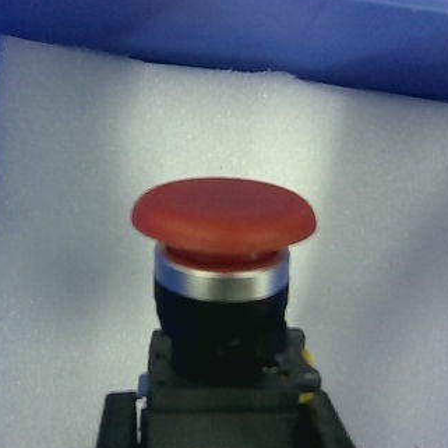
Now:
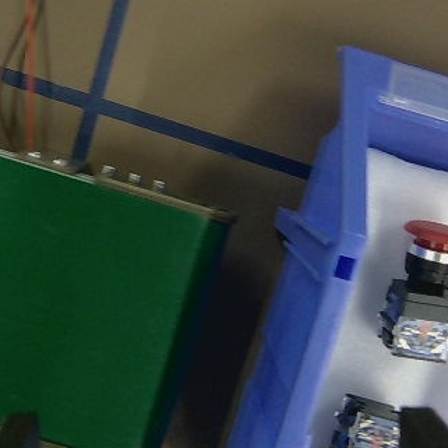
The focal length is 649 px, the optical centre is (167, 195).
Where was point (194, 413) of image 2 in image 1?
out of view
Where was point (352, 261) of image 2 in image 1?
out of view
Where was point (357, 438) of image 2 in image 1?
out of view
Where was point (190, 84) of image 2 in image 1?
out of view
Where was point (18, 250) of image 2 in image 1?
out of view
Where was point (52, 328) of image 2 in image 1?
out of view
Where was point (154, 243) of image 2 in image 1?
out of view
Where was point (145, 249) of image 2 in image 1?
out of view
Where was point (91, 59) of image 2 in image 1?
out of view
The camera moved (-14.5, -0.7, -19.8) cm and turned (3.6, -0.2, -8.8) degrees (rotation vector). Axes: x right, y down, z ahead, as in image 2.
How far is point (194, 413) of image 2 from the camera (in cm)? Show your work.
Same point in image 1: out of view, so can't triangulate
Depth by eye ≈ 44.6 cm
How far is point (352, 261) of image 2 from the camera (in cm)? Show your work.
Same point in image 1: out of view, so can't triangulate
Depth by eye ≈ 29.1 cm
